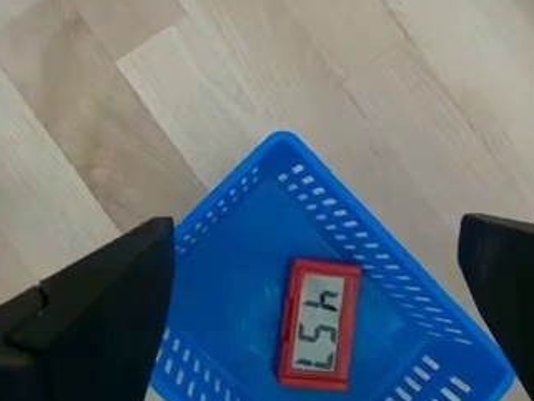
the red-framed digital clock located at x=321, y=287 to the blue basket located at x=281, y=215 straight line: 4.2cm
